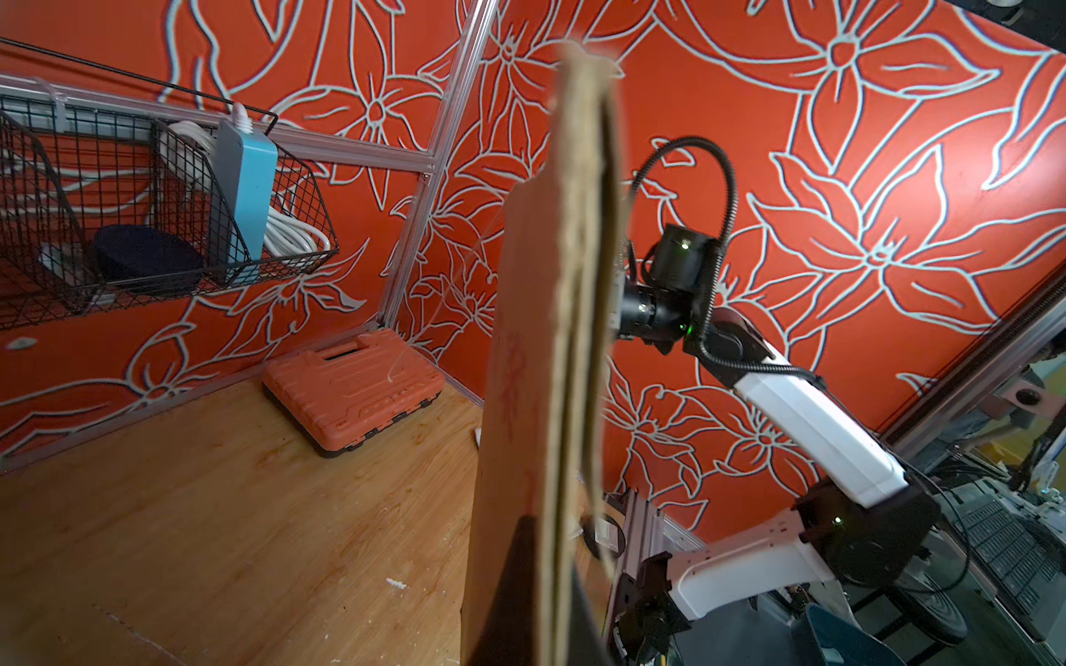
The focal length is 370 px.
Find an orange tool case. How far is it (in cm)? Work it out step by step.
Location: (353, 387)
Edges: (293, 416), (410, 347)
Apparent size = sqrt((410 - 293)^2 + (416 - 347)^2) = 136 px
Real size: about 25.6 cm
Depth = focal length * real size / apparent size = 370 * 25.6 / 136 = 69.6 cm
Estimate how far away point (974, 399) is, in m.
0.587
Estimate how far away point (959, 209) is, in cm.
55.9
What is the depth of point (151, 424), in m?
0.522
